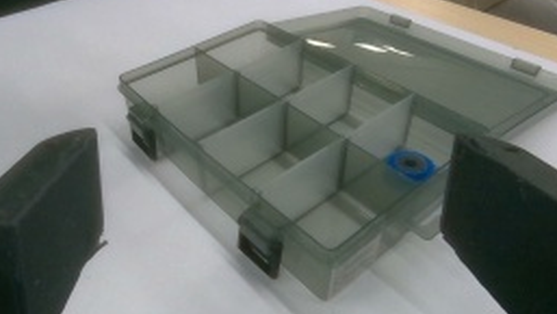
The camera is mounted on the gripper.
Question: Seen from the camera, which is farther off, the surface at (508, 22) or the surface at (148, 111)?
Answer: Probably the surface at (508, 22).

Question: quick check: the surface at (18, 297) or the surface at (365, 27) closer to cam?
Answer: The surface at (18, 297) is closer to the camera.

Question: How much is the distance from the surface at (18, 297) to the surface at (326, 57) in cm? No need to be exact.
Answer: Around 31 cm.

Question: The surface at (326, 57) and the surface at (417, 215): which of them is farther from the lens?
Answer: Probably the surface at (326, 57).

Question: How far apart are the surface at (365, 27) and the surface at (148, 111) in real space, point to point in cm? No need to be exact.
Answer: Approximately 24 cm.

Question: Estimate depth: the surface at (63, 18). [cm] No need to be exact.
Answer: It's about 47 cm away.

